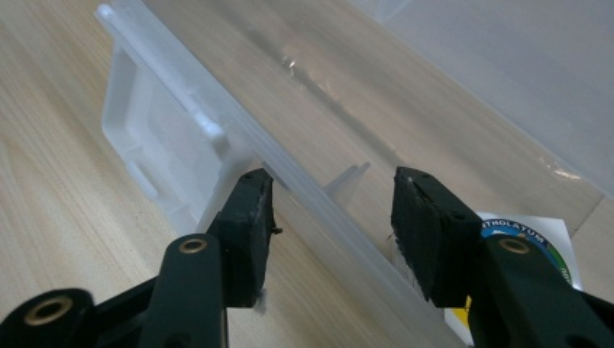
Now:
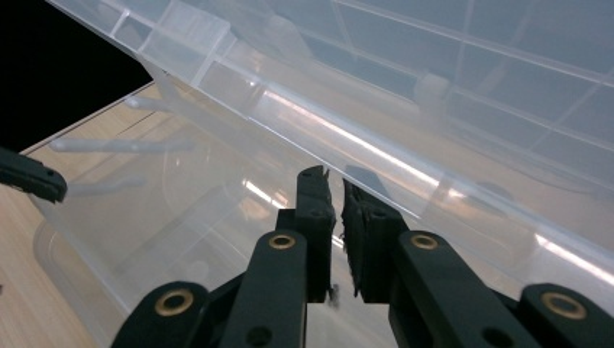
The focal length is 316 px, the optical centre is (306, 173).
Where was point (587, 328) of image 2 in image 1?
on the gripper
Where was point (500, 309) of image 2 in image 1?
on the gripper
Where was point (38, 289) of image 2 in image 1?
[34, 16]
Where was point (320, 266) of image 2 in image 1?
on the gripper
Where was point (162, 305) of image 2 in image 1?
on the gripper
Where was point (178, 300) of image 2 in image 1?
on the gripper
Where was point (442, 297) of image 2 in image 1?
on the gripper
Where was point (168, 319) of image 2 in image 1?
on the gripper
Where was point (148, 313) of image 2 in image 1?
on the gripper
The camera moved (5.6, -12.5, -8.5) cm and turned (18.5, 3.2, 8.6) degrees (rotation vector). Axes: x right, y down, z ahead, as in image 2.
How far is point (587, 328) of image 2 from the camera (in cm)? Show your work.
Match in image 1: it moves with the camera, so can't triangulate
Estimated depth: about 5.3 cm
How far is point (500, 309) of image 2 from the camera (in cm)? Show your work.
Match in image 1: it moves with the camera, so can't triangulate
Estimated depth: about 5.4 cm
